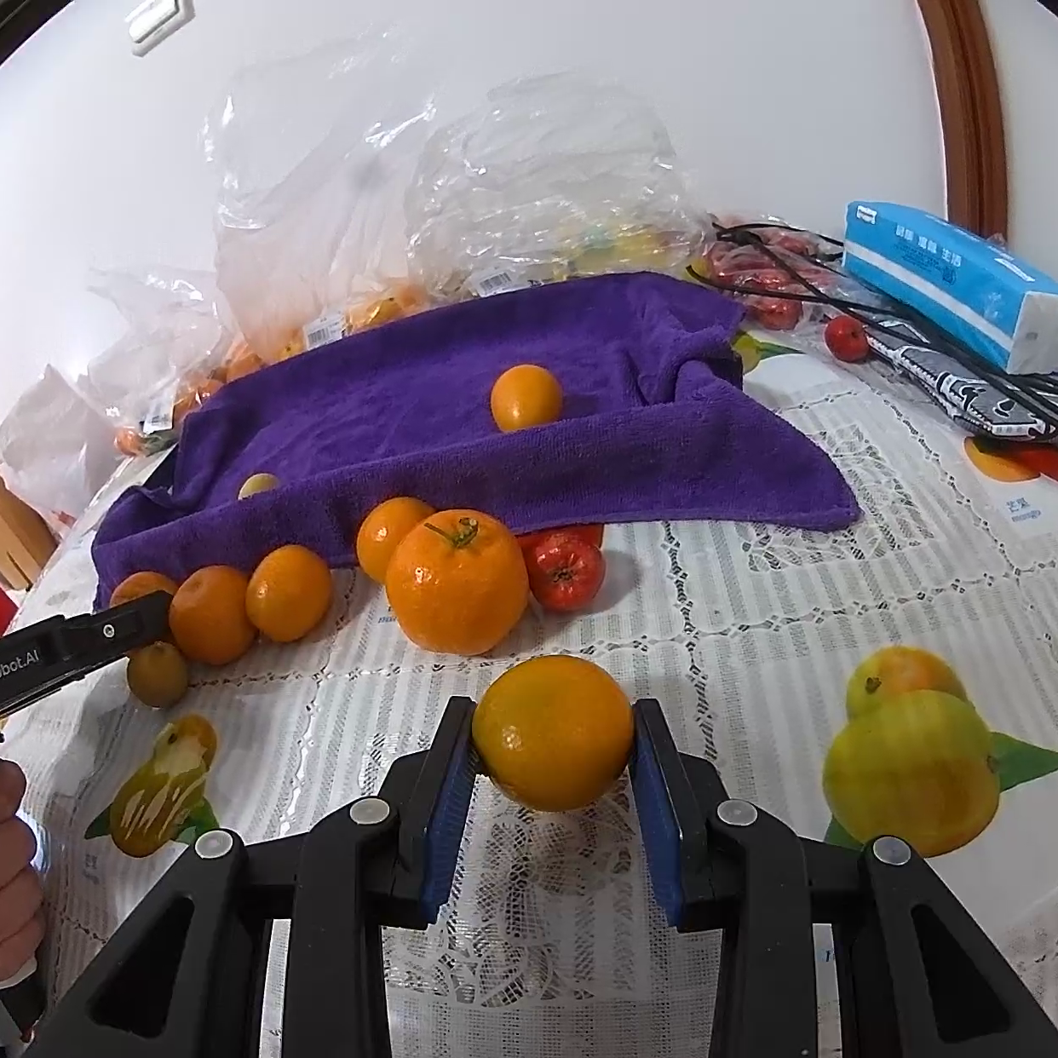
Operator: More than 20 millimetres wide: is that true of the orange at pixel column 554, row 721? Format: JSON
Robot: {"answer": true}
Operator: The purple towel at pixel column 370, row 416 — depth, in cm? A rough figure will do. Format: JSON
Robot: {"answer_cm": 29}
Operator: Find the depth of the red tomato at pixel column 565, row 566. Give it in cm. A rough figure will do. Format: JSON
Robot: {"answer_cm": 16}
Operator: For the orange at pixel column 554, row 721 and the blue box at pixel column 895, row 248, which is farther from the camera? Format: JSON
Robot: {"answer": "blue box"}
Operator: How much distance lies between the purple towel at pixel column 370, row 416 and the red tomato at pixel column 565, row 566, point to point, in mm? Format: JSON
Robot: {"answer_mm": 201}
